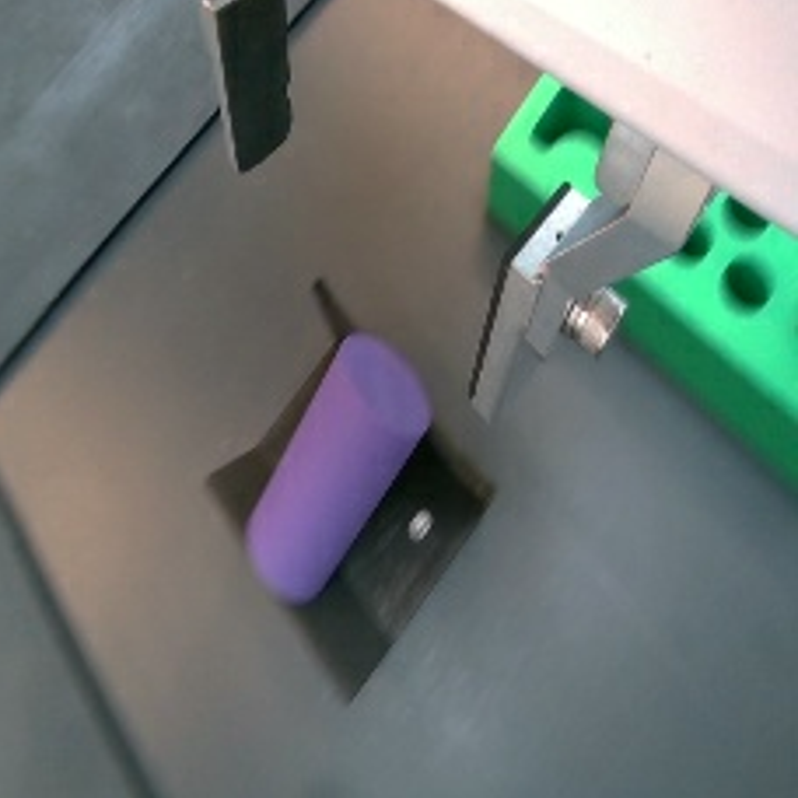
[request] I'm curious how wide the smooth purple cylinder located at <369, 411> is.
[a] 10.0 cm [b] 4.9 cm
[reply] b
